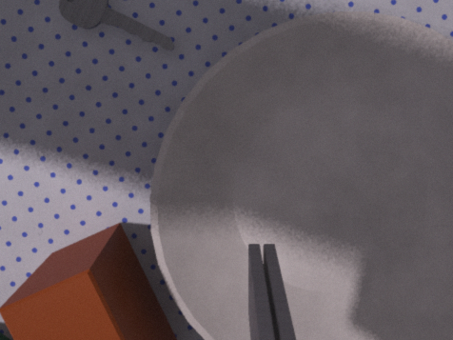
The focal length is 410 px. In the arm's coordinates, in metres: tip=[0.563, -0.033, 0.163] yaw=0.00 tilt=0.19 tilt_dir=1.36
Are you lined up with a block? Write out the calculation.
Block: at (89, 304)
Spot straight below the gripper: (240, 205)
Gap right in the picture: about -0.056 m
Gap up in the picture: about -0.019 m
Picture right, in the arm's axes = (cos(yaw), sin(yaw)) = (cos(0.00), sin(0.00)) = (1.000, 0.000)
Picture up, in the arm's axes = (-sin(yaw), cos(yaw)) = (0.000, 1.000)
Move = gap right * picture right + gap up * picture up = -0.056 * (1.000, 0.000) + (-0.019) * (0.000, 1.000) = (-0.056, -0.019) m
Goal = tip + move = (0.563, -0.033) + (-0.056, -0.019) = (0.507, -0.052) m
Distance to move = sqrt((-0.056)^2 + (-0.019)^2) = 0.059 m
Lined up (within 0.02 m)? 0.059 >= 0.02, so no
